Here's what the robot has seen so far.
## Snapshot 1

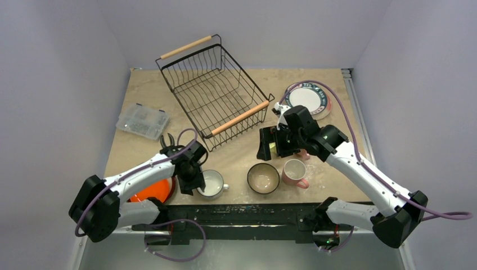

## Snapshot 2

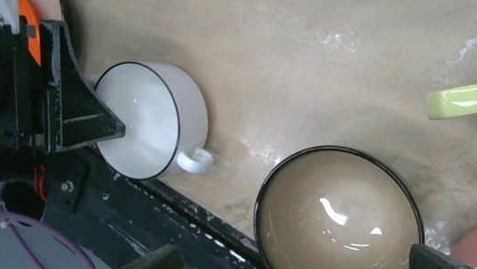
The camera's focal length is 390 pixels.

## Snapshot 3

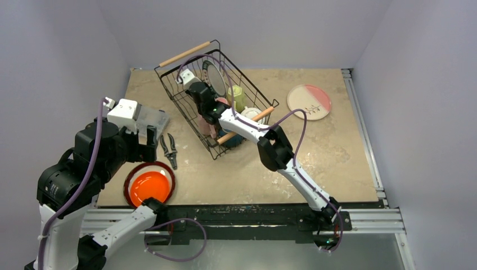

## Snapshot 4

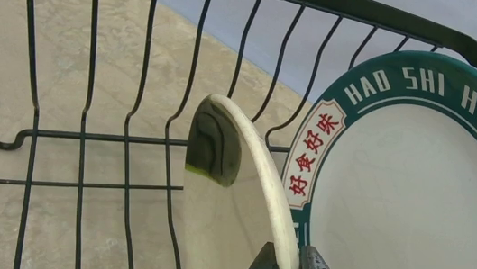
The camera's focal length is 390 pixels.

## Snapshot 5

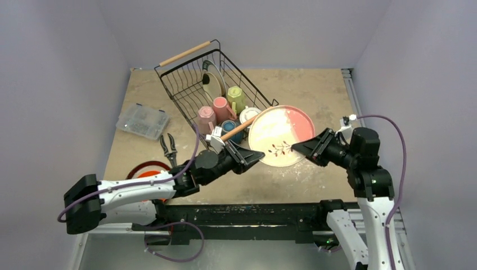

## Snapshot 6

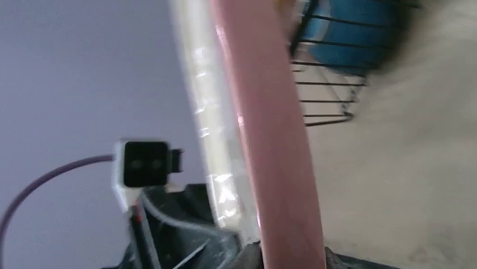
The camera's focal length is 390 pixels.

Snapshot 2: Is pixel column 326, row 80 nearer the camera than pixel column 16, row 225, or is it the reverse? pixel column 326, row 80
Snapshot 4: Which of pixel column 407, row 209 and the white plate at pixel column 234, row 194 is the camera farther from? pixel column 407, row 209
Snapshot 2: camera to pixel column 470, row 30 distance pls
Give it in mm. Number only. 263
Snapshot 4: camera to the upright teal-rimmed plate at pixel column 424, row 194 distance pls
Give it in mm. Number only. 197
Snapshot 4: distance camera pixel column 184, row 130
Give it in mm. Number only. 324
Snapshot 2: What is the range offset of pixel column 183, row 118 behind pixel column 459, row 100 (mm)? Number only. 164
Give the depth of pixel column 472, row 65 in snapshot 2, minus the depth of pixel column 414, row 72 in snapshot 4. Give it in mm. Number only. 68
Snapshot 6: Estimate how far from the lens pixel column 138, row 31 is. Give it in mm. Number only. 892
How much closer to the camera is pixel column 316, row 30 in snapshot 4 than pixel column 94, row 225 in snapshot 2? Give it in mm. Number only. 129
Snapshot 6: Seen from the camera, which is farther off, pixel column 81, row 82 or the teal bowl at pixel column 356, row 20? pixel column 81, row 82
